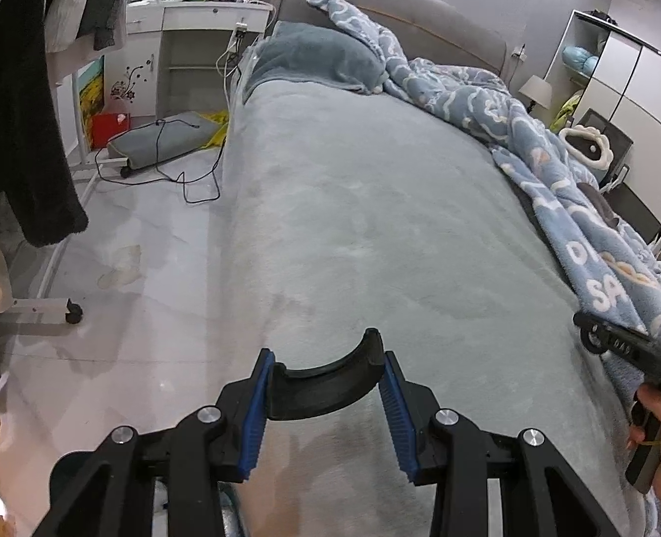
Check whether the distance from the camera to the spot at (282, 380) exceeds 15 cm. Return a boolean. False
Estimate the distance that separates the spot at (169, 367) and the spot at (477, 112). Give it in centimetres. 103.9 cm.
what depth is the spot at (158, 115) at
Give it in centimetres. 120.9 cm.
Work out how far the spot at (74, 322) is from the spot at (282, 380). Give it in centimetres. 72.5 cm.
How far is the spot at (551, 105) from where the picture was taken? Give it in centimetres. 177.4 cm.
